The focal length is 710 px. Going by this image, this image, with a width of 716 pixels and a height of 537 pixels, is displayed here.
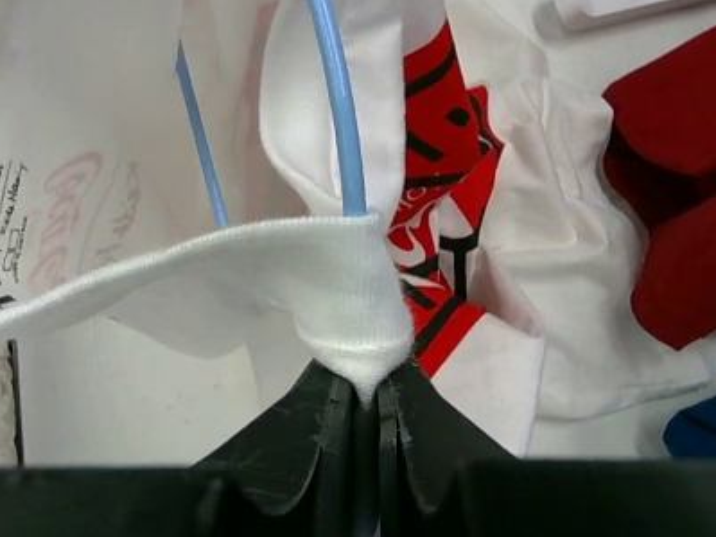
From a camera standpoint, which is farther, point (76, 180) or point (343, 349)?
point (76, 180)

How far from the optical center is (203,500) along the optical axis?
0.132 feet

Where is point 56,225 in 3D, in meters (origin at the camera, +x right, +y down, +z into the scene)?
(-0.078, -0.011, 0.182)

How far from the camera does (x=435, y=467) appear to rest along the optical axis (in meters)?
0.080

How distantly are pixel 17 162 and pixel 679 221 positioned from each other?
0.325 meters

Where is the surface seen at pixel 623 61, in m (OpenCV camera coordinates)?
(0.175, -0.136, 0.461)

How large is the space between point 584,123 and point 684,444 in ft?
0.633

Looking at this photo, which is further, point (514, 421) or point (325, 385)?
point (514, 421)

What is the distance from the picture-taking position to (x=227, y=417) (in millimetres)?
396

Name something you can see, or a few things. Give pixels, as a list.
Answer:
- hanger [327, 58]

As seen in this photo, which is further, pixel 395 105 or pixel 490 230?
pixel 490 230

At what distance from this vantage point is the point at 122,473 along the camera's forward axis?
35 millimetres

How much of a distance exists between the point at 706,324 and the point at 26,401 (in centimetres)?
36.5

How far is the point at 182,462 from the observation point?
38.9cm

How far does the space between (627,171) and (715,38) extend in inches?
3.97

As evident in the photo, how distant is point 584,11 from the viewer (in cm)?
44.1

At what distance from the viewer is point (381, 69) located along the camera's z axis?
0.145 m

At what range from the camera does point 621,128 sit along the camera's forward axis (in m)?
0.414
